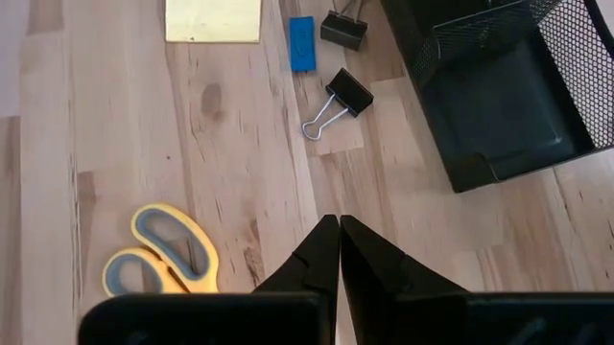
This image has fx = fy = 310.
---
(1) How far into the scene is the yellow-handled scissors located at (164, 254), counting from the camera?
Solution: Roughly 22 centimeters from the viewpoint.
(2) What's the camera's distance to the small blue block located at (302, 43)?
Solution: It's 24 centimeters away.
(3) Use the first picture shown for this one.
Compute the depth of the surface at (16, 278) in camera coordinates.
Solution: Maybe 22 centimeters.
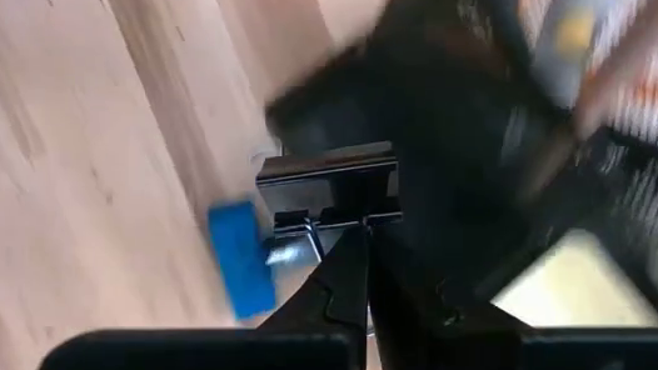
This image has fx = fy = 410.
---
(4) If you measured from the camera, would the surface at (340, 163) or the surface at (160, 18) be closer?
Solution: The surface at (340, 163) is nearer.
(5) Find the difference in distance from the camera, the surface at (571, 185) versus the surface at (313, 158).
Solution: by 8 centimeters
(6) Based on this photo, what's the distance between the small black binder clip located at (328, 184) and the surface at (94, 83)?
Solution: They're about 13 centimeters apart.
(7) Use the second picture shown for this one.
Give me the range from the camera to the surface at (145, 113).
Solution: I'd estimate 18 centimeters.
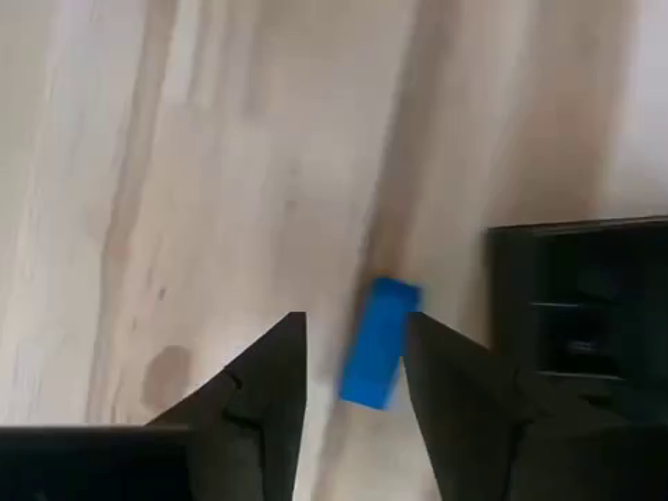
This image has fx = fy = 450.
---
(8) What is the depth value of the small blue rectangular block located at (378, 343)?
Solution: About 17 centimeters from the camera.
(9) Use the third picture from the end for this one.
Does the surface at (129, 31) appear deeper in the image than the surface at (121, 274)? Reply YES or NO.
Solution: YES
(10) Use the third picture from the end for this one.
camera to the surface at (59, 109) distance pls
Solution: About 25 centimeters.
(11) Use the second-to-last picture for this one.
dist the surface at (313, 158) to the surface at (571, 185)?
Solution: I'd say 14 centimeters.
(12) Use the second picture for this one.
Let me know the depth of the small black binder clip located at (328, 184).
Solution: The small black binder clip located at (328, 184) sits about 10 centimeters away.
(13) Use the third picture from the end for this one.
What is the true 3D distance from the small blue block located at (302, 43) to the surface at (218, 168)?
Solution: They're about 12 centimeters apart.
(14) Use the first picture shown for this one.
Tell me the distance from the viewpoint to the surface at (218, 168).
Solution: Around 23 centimeters.
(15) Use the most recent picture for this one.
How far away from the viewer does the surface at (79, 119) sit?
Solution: Approximately 17 centimeters.
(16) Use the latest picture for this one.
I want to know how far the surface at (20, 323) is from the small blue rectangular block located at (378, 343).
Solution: Roughly 14 centimeters.
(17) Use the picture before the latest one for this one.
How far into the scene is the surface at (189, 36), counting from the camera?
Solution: About 18 centimeters from the camera.
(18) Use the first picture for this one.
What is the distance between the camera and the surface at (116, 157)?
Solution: Its depth is about 24 centimeters.
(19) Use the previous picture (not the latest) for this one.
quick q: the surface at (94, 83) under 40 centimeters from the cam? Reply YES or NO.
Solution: YES
